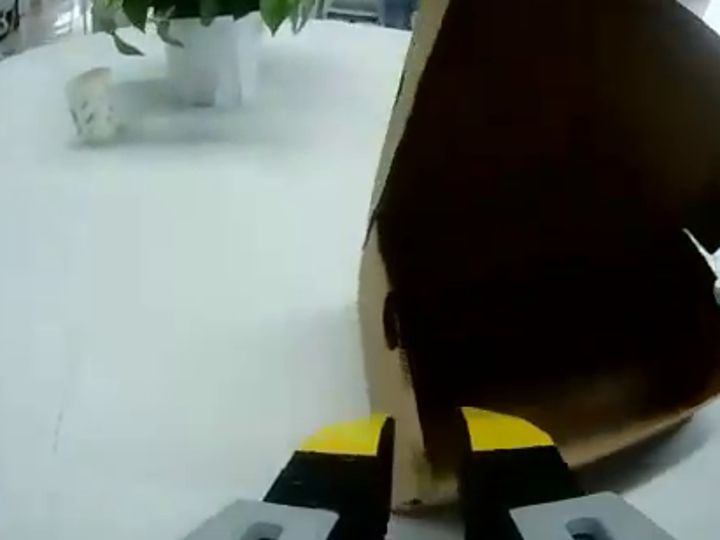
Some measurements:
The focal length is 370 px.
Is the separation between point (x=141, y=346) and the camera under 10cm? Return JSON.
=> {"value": false}
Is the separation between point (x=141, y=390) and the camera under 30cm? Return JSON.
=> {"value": true}
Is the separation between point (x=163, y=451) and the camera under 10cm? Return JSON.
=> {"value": false}
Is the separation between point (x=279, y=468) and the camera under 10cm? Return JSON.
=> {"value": false}
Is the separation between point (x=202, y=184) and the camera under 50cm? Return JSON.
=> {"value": true}
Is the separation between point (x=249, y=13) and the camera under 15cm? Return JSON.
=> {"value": false}
